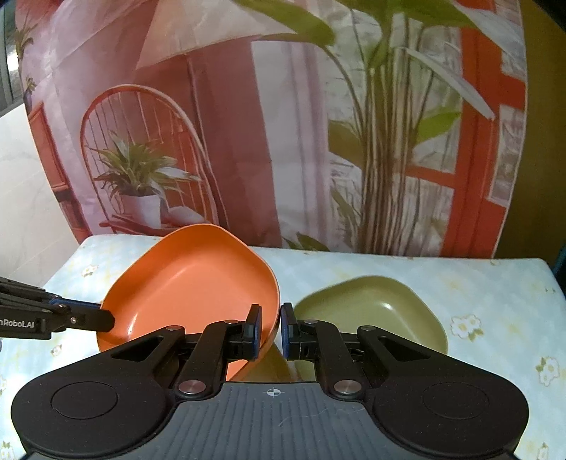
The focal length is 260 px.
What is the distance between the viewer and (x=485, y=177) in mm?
277

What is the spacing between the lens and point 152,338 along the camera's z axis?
7.6 cm

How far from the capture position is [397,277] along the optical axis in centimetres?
32.4

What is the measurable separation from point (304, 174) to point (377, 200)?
11.9cm

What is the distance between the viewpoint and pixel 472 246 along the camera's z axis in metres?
0.339

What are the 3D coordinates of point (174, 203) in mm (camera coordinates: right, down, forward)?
(-206, -91, 525)

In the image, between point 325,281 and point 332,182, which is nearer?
point 325,281

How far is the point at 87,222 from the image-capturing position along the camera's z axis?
703mm

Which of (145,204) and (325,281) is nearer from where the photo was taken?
(325,281)

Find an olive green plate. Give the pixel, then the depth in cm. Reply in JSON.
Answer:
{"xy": [374, 311], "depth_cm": 27.1}

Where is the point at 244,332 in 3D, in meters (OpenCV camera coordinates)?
(-0.010, 0.031, 0.092)

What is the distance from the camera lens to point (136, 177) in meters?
0.514

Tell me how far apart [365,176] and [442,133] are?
0.133 meters

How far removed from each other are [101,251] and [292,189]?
42.1cm

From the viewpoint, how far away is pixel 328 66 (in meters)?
0.279

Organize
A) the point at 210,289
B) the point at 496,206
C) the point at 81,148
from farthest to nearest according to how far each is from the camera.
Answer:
the point at 81,148, the point at 496,206, the point at 210,289

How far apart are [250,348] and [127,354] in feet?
0.137

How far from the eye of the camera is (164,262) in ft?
0.656
